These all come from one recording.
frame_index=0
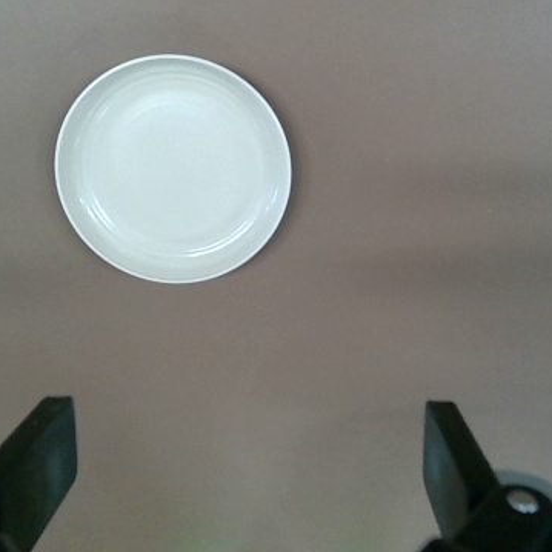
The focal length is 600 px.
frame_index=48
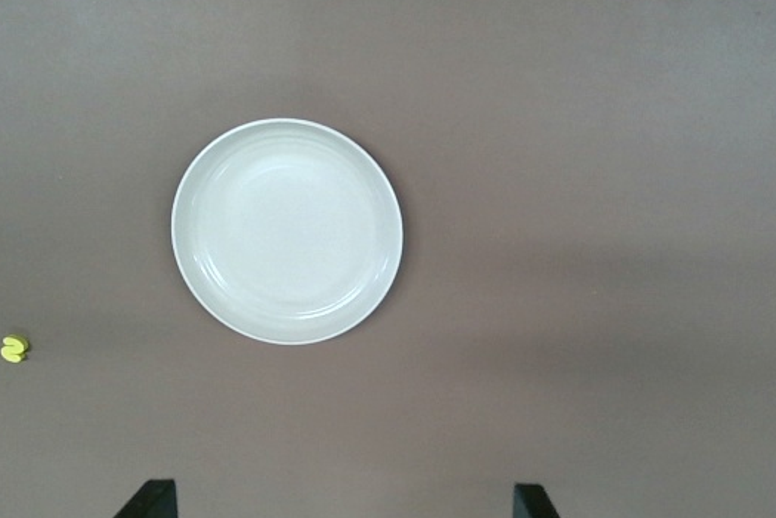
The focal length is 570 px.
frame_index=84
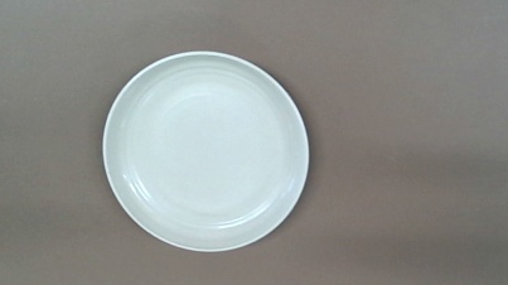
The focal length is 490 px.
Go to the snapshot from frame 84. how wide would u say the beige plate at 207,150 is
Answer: 20.0 centimeters
